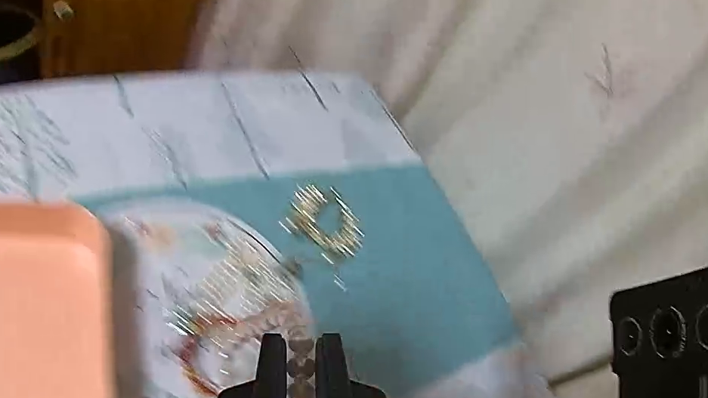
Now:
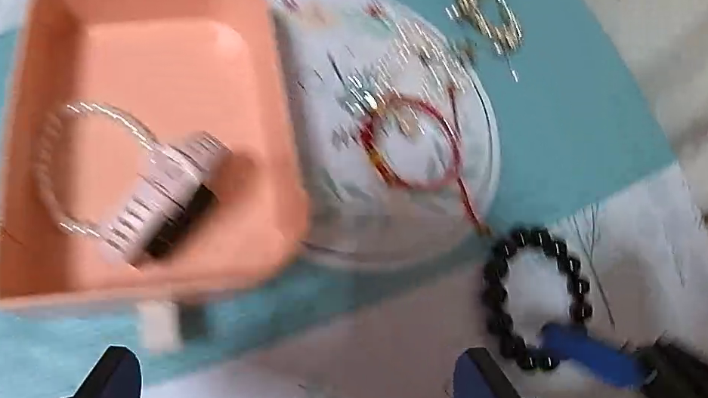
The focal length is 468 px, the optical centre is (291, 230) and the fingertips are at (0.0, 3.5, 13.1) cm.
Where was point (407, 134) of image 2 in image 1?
[221, 350]
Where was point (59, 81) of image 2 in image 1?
out of view
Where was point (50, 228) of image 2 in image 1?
out of view
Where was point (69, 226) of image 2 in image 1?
out of view
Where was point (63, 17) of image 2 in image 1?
out of view
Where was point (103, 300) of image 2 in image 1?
out of view
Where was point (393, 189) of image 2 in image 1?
[204, 396]
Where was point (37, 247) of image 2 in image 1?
out of view
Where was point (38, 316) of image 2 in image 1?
out of view
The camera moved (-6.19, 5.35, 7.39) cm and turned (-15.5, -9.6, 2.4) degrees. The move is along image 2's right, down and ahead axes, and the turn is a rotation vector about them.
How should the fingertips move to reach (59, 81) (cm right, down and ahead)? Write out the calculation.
In image 1: out of view, so can't triangulate
Estimated depth ≈ 22.9 cm
Right of the camera ≈ -13.0 cm
Down from the camera ≈ -8.4 cm
From the fingertips = (right, down, depth) - fingertips = (-13.0, -8.4, 22.9) - (0.0, 3.5, 13.1) = (-13.0, -11.9, 9.8) cm
Would closing now pinch that exact spot? no
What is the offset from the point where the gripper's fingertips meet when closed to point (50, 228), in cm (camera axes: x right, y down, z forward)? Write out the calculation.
In image 1: out of view, so can't triangulate
Estimated depth ≈ 20.5 cm
Right of the camera ≈ -11.7 cm
Down from the camera ≈ -0.1 cm
From the fingertips = (right, down, depth) - fingertips = (-11.7, -0.1, 20.5) - (0.0, 3.5, 13.1) = (-11.7, -3.6, 7.4) cm
Would closing now pinch that exact spot? no
